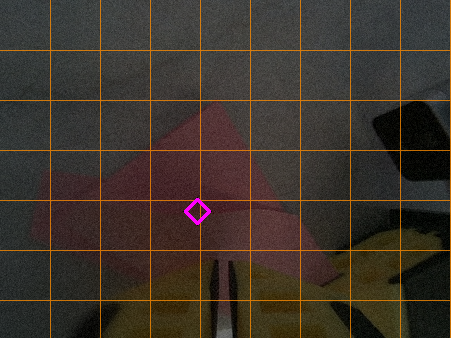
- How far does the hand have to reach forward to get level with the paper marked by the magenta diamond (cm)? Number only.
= 1.6
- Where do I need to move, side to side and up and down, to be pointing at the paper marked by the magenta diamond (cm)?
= left 0.9 and up 1.5
